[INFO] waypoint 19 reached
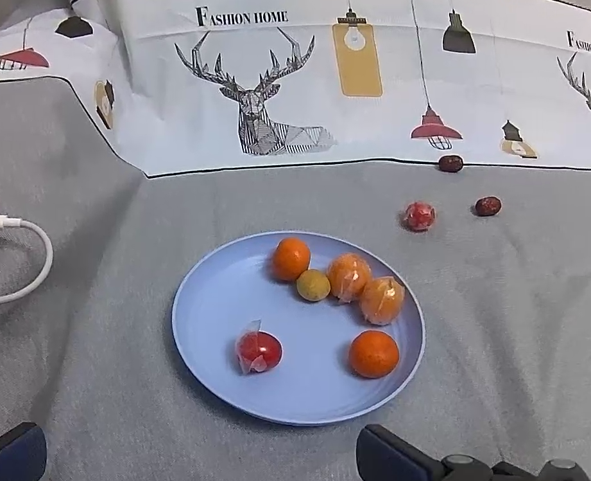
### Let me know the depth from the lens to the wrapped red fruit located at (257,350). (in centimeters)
33 cm

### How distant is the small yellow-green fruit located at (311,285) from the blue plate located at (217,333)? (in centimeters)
9 cm

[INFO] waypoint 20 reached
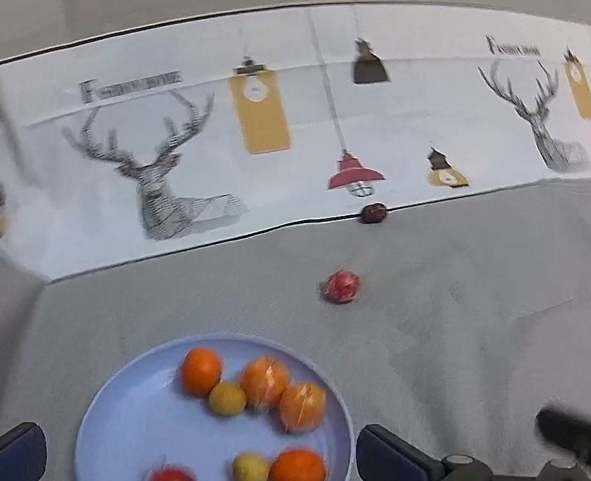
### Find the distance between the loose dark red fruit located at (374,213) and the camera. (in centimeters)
55 cm

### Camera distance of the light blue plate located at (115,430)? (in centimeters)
32 cm

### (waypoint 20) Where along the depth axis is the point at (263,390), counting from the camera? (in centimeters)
34 cm

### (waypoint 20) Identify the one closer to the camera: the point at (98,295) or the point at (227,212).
the point at (98,295)

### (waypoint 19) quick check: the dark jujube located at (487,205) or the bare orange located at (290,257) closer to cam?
the bare orange

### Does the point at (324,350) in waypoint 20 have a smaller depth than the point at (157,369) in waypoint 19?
no

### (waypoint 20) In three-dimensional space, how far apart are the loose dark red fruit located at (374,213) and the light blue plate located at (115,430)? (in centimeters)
37 cm

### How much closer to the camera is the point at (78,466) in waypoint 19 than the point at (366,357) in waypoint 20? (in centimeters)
15 cm

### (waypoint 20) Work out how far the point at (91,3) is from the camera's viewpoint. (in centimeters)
52 cm

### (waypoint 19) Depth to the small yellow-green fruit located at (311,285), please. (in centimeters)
40 cm

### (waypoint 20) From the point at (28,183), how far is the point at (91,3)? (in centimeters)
25 cm

